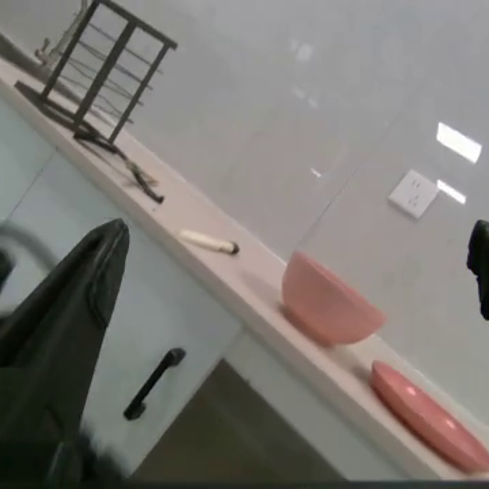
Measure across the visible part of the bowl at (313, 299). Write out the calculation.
True size ≈ 12.8 cm
Edge pixels: (284, 276), (364, 339)
Size in pixels = √((364 − 284)² + (339 − 276)²) = 102 px
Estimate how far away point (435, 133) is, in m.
1.01
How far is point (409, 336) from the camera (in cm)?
97.0
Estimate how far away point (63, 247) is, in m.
0.61
